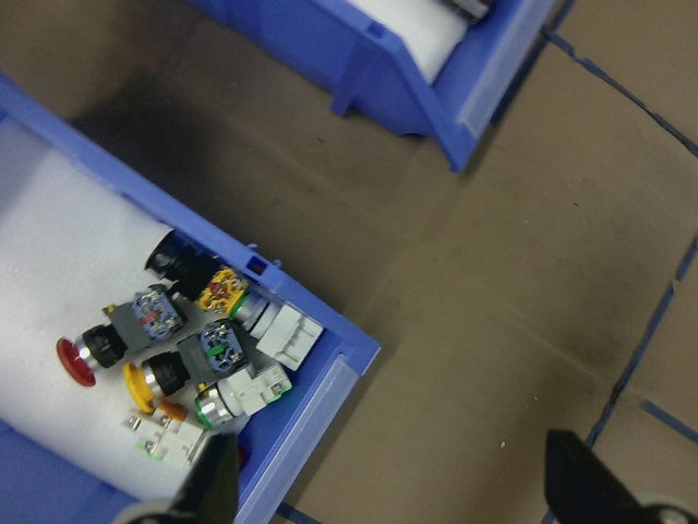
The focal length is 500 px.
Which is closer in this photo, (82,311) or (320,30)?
(320,30)

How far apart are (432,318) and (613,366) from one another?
0.598 feet

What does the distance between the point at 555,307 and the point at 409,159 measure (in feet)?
0.619

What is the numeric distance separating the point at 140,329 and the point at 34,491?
0.390ft

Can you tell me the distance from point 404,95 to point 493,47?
0.312 ft

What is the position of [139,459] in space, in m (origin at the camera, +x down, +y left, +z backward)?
(0.143, 0.155, -0.364)

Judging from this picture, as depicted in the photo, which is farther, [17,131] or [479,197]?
[479,197]

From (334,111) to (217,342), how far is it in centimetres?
21.2

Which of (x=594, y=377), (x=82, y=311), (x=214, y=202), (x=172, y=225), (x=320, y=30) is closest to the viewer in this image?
(x=172, y=225)

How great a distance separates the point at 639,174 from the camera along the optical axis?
47.8 centimetres

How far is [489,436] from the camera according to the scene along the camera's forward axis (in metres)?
0.443

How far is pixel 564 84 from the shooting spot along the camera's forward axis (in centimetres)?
46.6

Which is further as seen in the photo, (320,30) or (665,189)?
(665,189)

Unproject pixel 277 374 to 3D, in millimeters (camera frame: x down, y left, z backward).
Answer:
(77, 52, -344)

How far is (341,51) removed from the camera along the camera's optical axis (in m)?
0.335

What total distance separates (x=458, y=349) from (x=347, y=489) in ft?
0.492

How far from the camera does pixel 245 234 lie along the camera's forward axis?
0.409 metres

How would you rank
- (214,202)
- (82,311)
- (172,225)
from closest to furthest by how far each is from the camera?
1. (172,225)
2. (82,311)
3. (214,202)

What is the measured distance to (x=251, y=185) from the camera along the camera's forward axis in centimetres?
41.1

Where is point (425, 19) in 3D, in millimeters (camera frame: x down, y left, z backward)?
(-196, -59, -409)

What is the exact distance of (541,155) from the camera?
46.0cm

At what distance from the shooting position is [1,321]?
1.150ft

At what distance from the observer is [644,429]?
0.472 meters
